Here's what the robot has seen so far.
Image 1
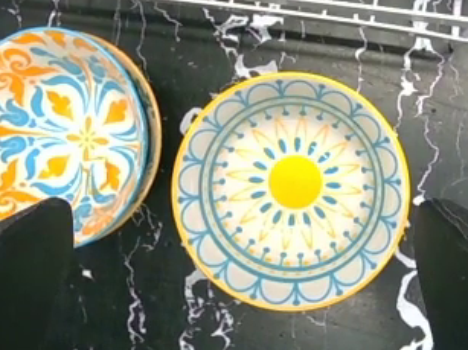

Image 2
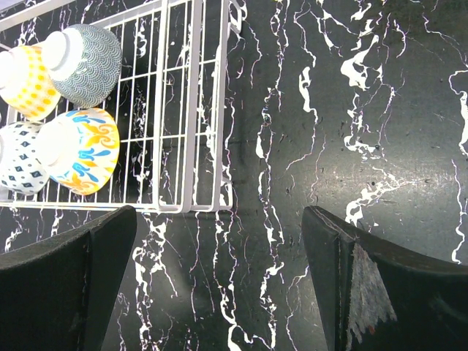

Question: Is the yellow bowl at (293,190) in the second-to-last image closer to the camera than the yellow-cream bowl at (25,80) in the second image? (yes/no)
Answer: yes

